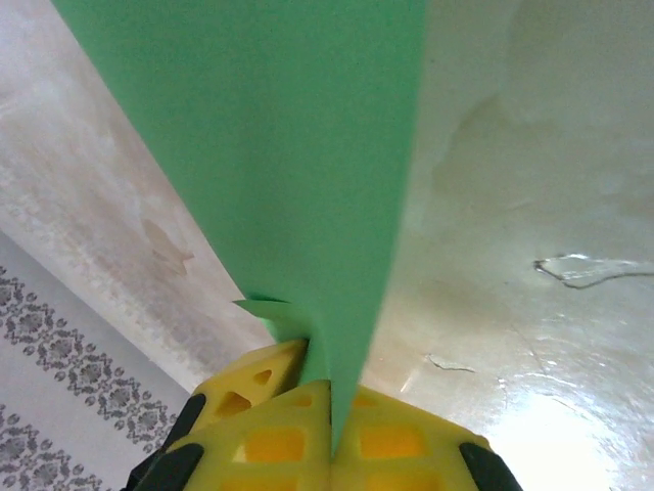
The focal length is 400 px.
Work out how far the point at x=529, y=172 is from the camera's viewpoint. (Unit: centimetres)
5.6
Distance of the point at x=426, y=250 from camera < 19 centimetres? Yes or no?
Yes.
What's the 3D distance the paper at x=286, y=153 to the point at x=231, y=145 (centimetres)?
1.7
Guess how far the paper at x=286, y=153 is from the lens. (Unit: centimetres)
8.0
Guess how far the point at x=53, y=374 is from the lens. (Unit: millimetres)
612
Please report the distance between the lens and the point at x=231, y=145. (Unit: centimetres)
8.9
